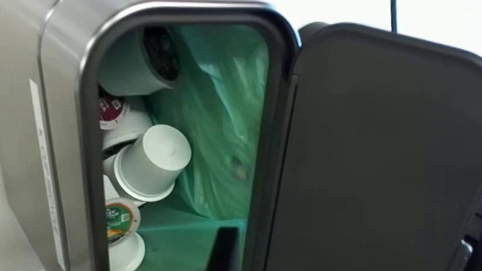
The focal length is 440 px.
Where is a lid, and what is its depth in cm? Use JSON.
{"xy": [403, 113], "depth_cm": 21.9}
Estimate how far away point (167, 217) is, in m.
0.361
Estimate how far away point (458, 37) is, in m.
0.727
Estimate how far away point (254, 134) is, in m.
0.274
